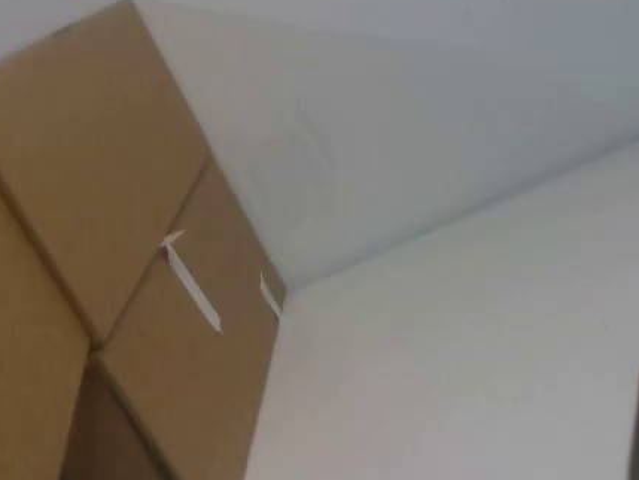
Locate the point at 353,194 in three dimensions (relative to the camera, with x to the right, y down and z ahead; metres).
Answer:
(0.028, -0.037, 0.728)

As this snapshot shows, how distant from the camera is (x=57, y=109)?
19.14 inches

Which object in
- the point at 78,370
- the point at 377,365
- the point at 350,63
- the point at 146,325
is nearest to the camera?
the point at 78,370

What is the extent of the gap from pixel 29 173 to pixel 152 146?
6.76 inches

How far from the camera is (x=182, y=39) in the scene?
672mm

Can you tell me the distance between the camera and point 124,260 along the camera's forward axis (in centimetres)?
49.4

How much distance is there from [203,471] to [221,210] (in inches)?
9.54

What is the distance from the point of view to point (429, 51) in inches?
26.74

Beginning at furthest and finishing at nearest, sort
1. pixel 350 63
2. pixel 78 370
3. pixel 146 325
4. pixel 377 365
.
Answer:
pixel 350 63 > pixel 377 365 > pixel 146 325 > pixel 78 370

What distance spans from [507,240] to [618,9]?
0.19 meters

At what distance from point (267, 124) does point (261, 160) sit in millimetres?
30

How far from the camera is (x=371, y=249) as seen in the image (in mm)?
749

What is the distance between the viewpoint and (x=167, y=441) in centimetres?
46.8

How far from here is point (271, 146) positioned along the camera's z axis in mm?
709

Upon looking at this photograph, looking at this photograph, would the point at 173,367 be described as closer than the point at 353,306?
Yes

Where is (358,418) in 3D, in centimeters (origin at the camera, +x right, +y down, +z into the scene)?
(2.4, 10.9, 54.8)

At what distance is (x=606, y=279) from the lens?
1.832ft

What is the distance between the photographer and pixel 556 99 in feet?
2.29

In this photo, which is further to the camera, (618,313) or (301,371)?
(301,371)

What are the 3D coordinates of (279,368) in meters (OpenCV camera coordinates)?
(-0.029, 0.095, 0.660)

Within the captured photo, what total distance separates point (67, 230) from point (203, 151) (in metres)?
0.26

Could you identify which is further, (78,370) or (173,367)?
(173,367)

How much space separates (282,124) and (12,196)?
318mm
